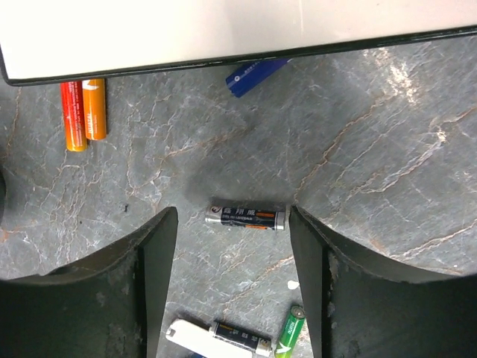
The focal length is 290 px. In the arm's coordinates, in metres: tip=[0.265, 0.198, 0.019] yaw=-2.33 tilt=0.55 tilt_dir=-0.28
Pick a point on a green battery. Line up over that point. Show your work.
Green battery: at (295, 320)
Spot straight below the gripper: (236, 208)
Error right in the picture: about 0.036 m
Error up in the picture: about -0.067 m
Picture right, in the arm's axes = (cos(yaw), sin(yaw)) = (cos(-2.33), sin(-2.33)) = (-0.688, -0.725)
Picture up, in the arm's axes = (-sin(yaw), cos(yaw)) = (0.725, -0.688)
Move = error right * picture right + error up * picture up = 0.036 * (-0.688, -0.725) + (-0.067) * (0.725, -0.688) = (-0.073, 0.020) m
New position = tip + move = (0.265, 0.198) + (-0.073, 0.020) = (0.192, 0.218) m
Distance to move = sqrt((-0.073)^2 + 0.020^2) = 0.076 m
Lined up before the move (within 0.02 m)? 0.076 >= 0.02, so no
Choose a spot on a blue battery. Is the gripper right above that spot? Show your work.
Blue battery: at (254, 72)
Spot straight below the gripper: (236, 208)
Error right in the picture: about 0.010 m
Error up in the picture: about 0.068 m
Picture right, in the arm's axes = (cos(yaw), sin(yaw)) = (cos(-2.33), sin(-2.33)) = (-0.688, -0.725)
Picture up, in the arm's axes = (-sin(yaw), cos(yaw)) = (0.725, -0.688)
Move = error right * picture right + error up * picture up = 0.010 * (-0.688, -0.725) + 0.068 * (0.725, -0.688) = (0.042, -0.054) m
New position = tip + move = (0.265, 0.198) + (0.042, -0.054) = (0.307, 0.144) m
Distance to move = sqrt(0.042^2 + (-0.054)^2) = 0.068 m
Lined up (within 0.02 m)? 0.068 >= 0.02, so no
